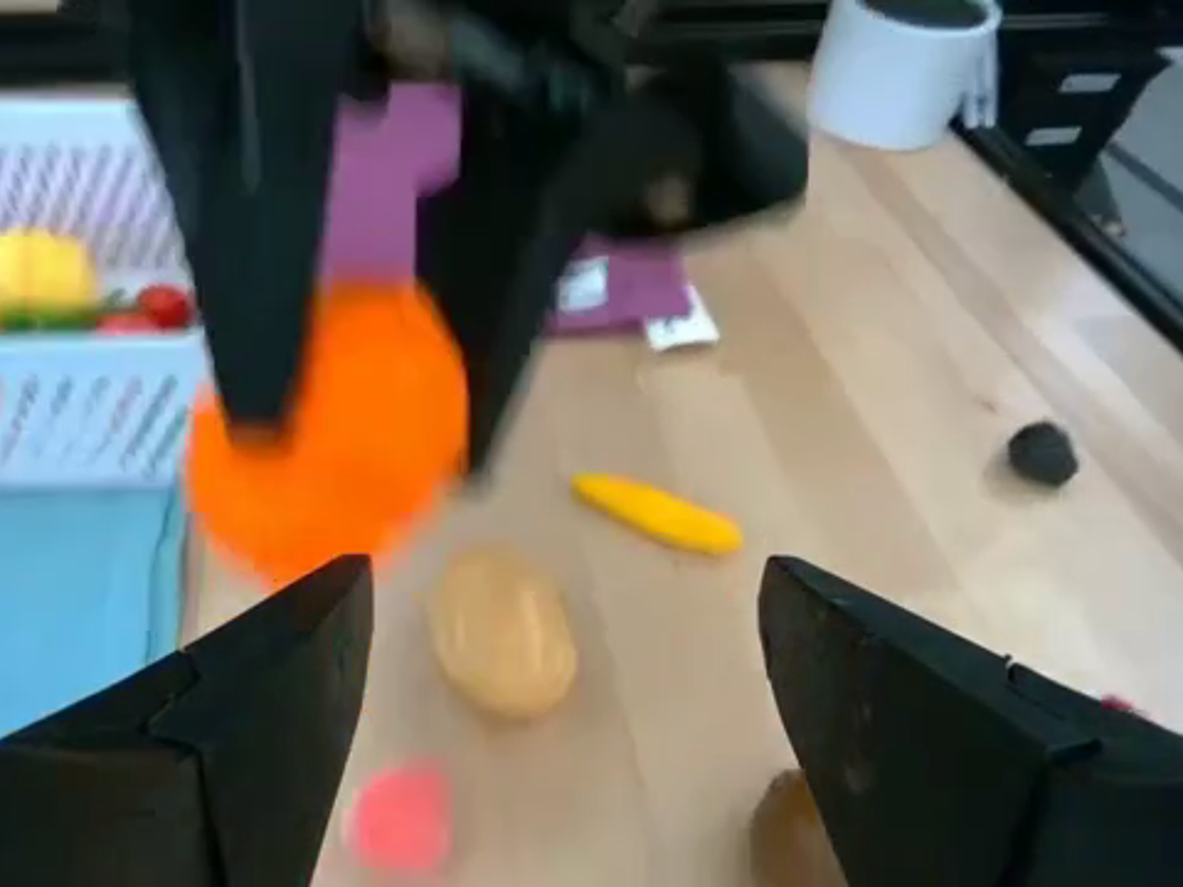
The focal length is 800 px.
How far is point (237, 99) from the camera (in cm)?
11.2
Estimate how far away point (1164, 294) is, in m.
0.421
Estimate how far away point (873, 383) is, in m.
0.370
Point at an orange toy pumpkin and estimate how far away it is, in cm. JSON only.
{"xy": [306, 496], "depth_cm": 12.5}
